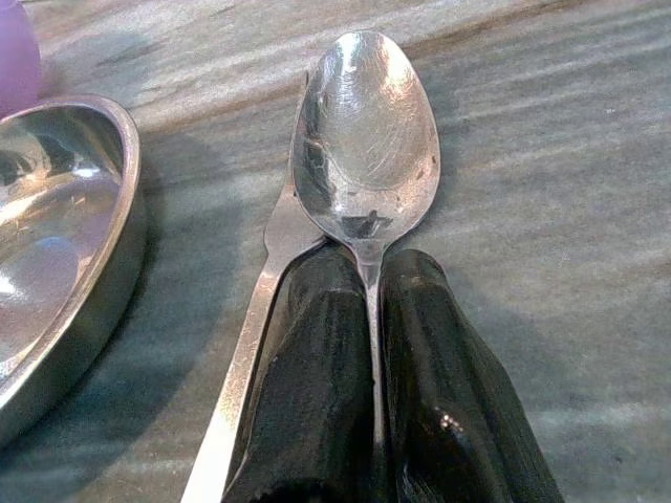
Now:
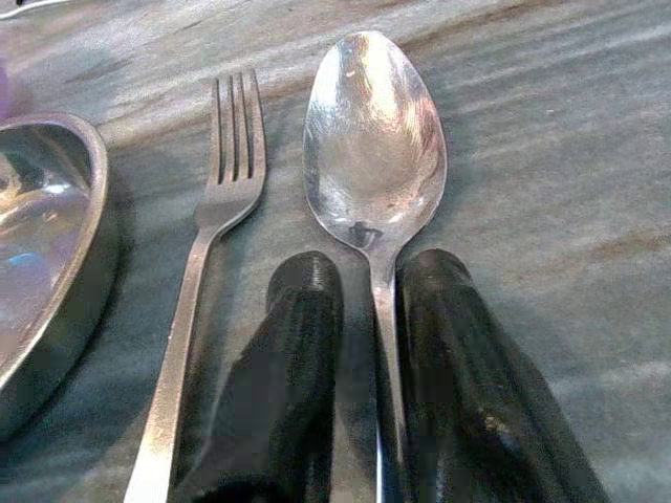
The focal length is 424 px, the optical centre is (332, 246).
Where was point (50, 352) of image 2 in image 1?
[77, 341]
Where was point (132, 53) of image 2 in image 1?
[164, 37]
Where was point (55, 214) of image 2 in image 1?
[83, 198]
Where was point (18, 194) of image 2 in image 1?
[47, 176]
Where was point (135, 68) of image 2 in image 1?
[167, 52]
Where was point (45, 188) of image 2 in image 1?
[75, 171]
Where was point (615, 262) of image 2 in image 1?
out of view
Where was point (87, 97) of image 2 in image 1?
[118, 81]
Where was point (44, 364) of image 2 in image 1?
[70, 353]
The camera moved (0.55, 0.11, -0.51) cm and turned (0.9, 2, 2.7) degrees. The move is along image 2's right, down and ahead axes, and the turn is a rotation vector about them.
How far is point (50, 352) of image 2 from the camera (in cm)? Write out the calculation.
Match in image 1: (77, 341)
Lens distortion: small
Corrected for the turn = (77, 341) rotated by (-0.9, -2, -2.7) degrees = (60, 363)
Shift in y = 363 - 352 = 11 px
Pixels from centre = 363 - 246 = 117 px
Depth = (focal length × move down - pixels from centre × move ahead) / shift = (424 × 0.11 - 117 × (-0.51)) / 11 = (46.64 - (-59.67)) / 11 = 106.31 / 11 = 9.7 cm
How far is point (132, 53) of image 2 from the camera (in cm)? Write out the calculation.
Match in image 1: (164, 37)
Lens distortion: small
Corrected for the turn = (164, 37) rotated by (-0.9, -2, -2.7) degrees = (138, 51)
Shift in x = 138 - 132 = 6 px, too small to triangulate
Depth ≈ 20.7 cm
